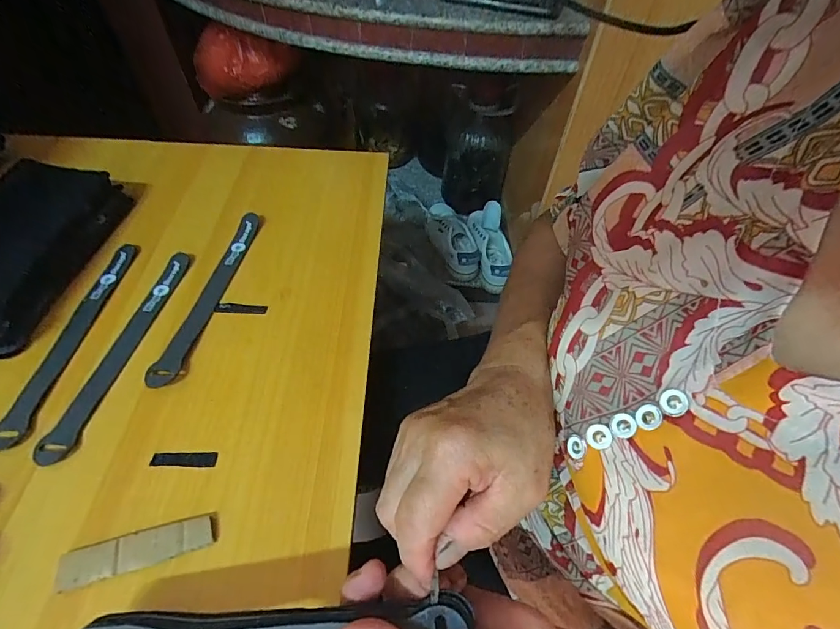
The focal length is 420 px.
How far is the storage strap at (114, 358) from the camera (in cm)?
34.3
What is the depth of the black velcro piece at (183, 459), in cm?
29.5
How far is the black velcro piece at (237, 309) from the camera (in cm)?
37.0
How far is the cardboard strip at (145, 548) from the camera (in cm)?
25.8
